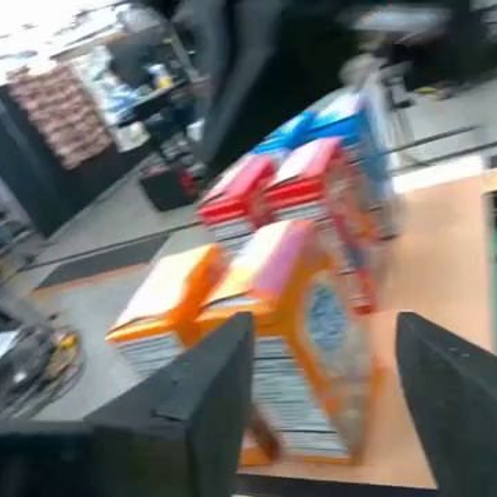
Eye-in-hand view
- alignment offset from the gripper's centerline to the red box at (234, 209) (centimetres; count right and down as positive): [-4.9, 2.7]
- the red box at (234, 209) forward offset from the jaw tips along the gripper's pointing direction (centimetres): 22.5
